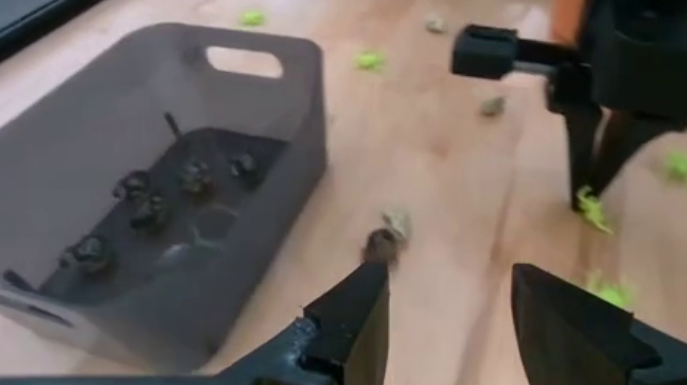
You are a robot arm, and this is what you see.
Operator: sideways offset the dark grey tray at pixel (19, 201) vs gripper
Roughly is fine. Answer in a sentence.
Robot: The lateral offset of the dark grey tray at pixel (19, 201) from the gripper fingertips is 216 mm left.
Operator: how much further forward from the jaw tips to the dark grey tray at pixel (19, 201)
Roughly is fine. Answer in a sentence.
Robot: Ignoring sideways offset, the dark grey tray at pixel (19, 201) is ahead of the fingertips along the gripper's pointing direction by 141 mm.
